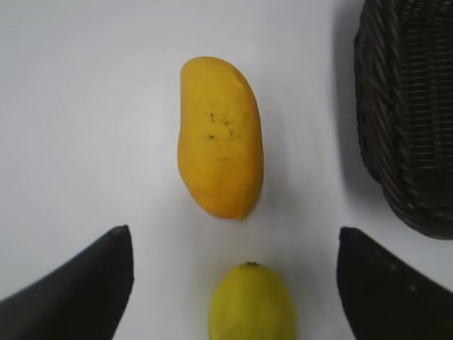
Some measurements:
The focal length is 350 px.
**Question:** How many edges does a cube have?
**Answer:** Twelve edges

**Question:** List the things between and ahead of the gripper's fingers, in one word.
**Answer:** Fruit

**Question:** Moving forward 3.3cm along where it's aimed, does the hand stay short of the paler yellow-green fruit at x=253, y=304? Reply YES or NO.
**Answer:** YES

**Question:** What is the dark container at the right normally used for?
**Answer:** Holding or carrying things

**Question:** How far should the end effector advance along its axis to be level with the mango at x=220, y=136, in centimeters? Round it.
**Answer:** 11

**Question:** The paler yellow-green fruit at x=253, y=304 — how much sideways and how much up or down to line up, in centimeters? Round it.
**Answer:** right by 1 / down by 8

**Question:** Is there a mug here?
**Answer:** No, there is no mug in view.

